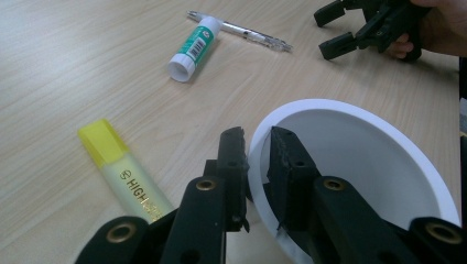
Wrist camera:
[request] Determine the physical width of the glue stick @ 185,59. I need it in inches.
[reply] About 0.9 inches
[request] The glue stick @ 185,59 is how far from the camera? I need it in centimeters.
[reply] About 23.5 centimeters
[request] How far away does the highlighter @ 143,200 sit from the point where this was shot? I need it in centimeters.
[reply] About 15.9 centimeters
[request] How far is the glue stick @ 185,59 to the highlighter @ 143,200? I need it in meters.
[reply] About 0.140 meters
